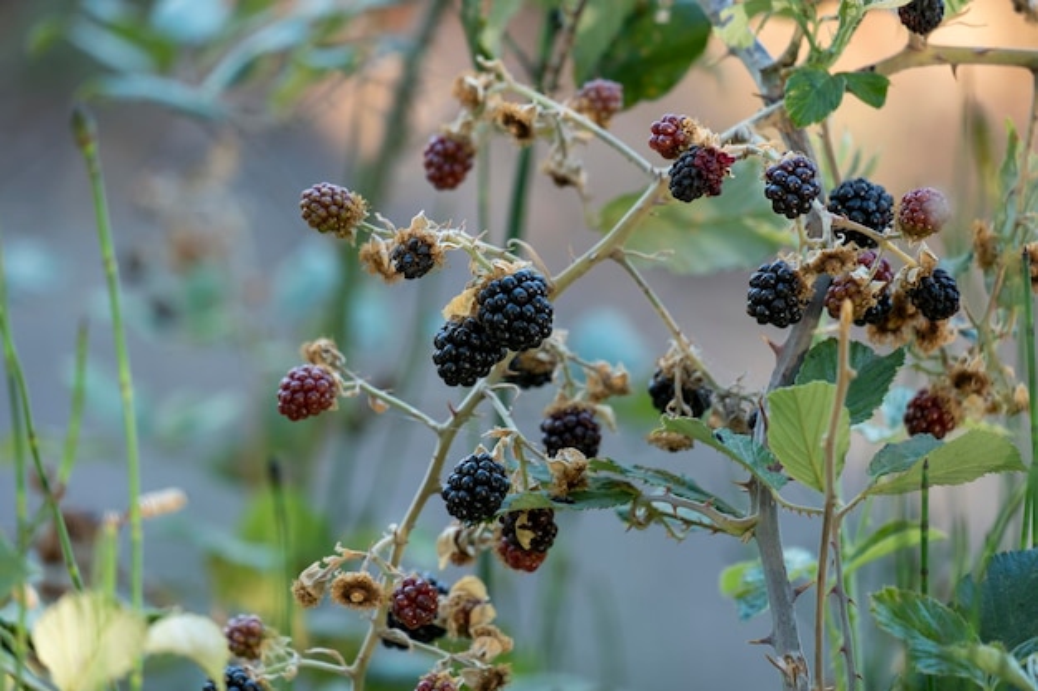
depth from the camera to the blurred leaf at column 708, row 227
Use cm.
69.6 cm
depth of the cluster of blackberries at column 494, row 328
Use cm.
51.1 cm
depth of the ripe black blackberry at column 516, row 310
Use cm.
50.9 cm
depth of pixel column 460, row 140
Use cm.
61.3 cm
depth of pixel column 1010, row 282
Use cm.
58.0 cm
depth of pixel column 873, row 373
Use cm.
54.1 cm
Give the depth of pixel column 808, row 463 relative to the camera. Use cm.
49.9 cm
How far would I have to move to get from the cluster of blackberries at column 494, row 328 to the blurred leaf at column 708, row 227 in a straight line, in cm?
19.9 cm
